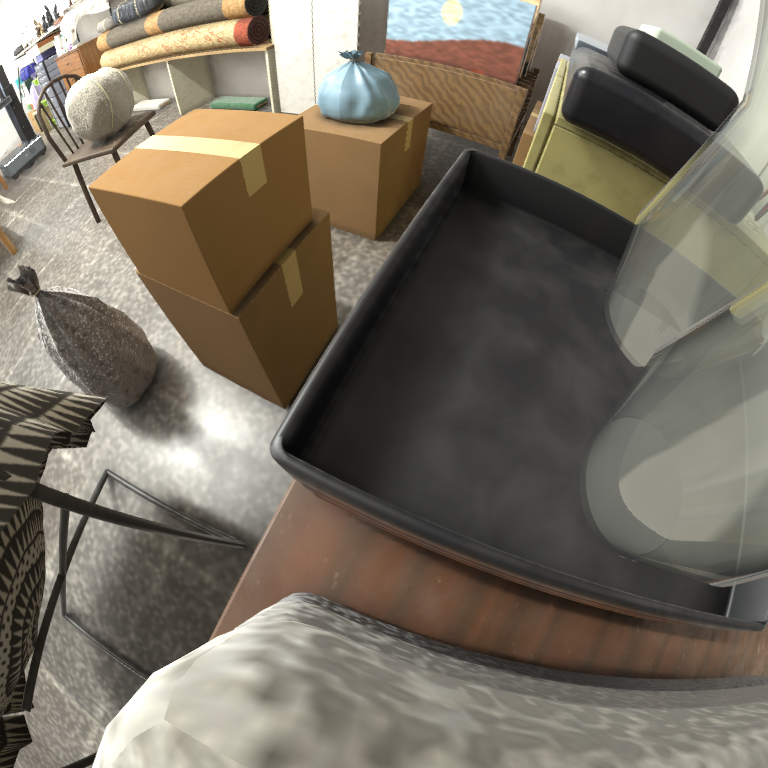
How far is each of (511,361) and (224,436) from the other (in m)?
0.981

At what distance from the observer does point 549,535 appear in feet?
0.587

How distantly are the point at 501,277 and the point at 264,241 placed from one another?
1.682ft

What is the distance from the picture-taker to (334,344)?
171 mm

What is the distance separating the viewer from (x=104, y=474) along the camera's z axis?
0.882 metres

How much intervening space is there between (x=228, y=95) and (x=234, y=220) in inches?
113.87

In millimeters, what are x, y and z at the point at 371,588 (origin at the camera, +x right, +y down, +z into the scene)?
(-10, 163, 254)

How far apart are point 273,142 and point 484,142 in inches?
47.32

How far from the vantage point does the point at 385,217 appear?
1349 millimetres

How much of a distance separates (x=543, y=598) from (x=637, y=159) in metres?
0.536

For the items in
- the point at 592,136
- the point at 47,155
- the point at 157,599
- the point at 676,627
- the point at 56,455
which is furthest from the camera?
the point at 47,155

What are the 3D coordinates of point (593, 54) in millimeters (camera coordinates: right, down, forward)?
(340, -535, 333)

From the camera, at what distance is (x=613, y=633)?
23.4 cm

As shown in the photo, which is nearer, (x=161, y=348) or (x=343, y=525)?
(x=343, y=525)

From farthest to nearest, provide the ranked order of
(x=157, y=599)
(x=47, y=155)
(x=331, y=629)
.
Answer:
(x=47, y=155) > (x=157, y=599) > (x=331, y=629)

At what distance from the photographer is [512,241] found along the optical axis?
27.5 cm

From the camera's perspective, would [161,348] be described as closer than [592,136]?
No

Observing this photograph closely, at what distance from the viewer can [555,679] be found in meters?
0.170

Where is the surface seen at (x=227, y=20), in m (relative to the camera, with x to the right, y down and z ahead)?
(-0.962, -2.233, 1.233)

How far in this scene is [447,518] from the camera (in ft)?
0.596

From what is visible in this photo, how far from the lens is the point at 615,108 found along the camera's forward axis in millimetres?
272

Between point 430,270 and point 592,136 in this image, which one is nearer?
point 430,270

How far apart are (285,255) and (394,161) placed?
0.746 meters
